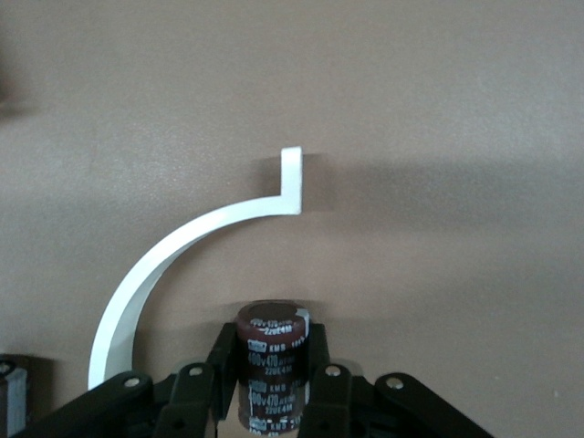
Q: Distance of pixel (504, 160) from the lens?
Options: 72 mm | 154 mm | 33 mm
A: 154 mm
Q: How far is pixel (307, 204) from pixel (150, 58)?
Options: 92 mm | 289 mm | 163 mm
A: 92 mm
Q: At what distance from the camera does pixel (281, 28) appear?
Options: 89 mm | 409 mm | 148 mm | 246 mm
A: 148 mm
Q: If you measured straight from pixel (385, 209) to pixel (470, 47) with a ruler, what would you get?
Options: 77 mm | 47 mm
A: 77 mm
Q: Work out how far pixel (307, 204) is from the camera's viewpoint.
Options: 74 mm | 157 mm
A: 157 mm
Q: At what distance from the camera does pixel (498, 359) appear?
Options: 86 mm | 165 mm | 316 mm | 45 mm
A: 165 mm
